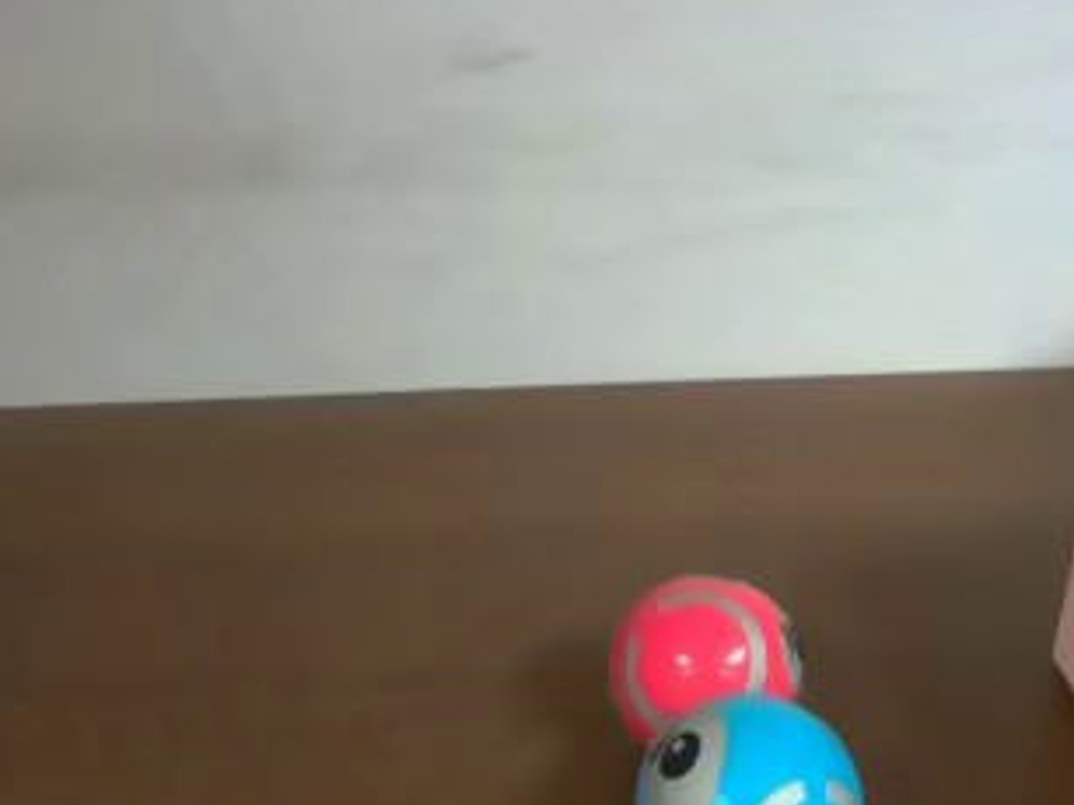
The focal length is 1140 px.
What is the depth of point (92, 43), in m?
0.538
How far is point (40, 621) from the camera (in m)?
0.441
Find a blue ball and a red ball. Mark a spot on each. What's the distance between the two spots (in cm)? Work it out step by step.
Blue ball: pixel (746, 796), depth ≈ 27.5 cm
Red ball: pixel (708, 649), depth ≈ 32.9 cm
Difference across the image ≈ 3.0 cm
Depth difference = 32.9 − 27.5 = 5.4 cm
Total distance = √(difference across the image² + depth difference²) = √(3.0² + 5.4²) = 6.2 cm
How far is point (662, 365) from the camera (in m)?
0.626
